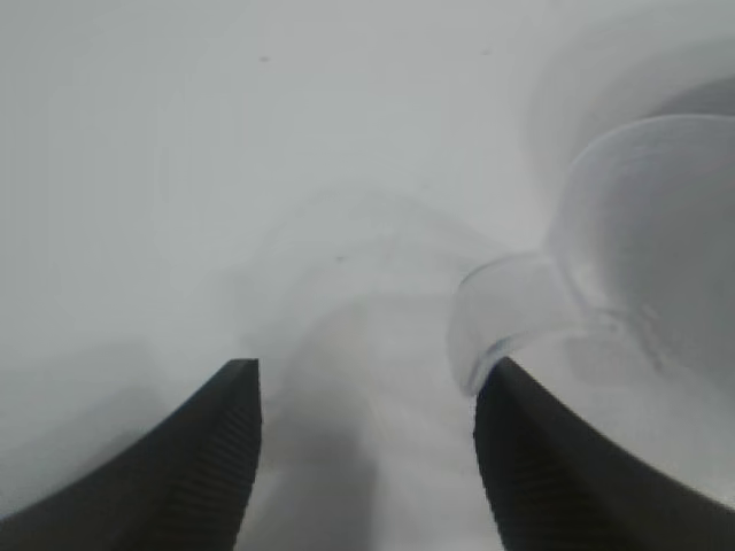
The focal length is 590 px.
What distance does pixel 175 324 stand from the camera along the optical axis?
19.5cm

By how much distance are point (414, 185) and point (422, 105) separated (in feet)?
0.147

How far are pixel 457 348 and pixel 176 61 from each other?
18.2 cm

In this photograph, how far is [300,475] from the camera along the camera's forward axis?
169mm

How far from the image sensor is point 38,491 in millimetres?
167

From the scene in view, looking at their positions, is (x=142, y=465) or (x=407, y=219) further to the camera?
(x=407, y=219)

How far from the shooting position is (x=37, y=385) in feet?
0.604

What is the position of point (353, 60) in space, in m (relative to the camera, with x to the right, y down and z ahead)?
(-0.010, -0.090, 0.268)

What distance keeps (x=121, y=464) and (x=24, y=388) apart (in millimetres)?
126

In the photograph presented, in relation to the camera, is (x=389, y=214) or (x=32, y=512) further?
(x=389, y=214)

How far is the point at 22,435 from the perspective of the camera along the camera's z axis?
0.576ft

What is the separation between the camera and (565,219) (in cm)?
21.8

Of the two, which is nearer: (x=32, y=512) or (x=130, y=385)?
(x=32, y=512)

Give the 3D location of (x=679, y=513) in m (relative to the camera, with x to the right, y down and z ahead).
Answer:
(0.034, 0.029, 0.068)

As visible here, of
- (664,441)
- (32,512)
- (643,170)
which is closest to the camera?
(32,512)

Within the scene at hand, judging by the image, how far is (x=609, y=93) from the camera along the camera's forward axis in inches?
9.99

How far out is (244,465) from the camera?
0.109 meters

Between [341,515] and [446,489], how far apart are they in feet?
0.097

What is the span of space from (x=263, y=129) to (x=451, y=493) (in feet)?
0.517

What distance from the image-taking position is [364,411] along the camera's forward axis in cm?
17.8

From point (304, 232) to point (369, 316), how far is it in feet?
0.137

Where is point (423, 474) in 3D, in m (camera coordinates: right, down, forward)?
(0.014, 0.061, 0.168)

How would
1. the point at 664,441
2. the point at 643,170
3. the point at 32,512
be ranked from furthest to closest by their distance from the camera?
the point at 643,170, the point at 664,441, the point at 32,512
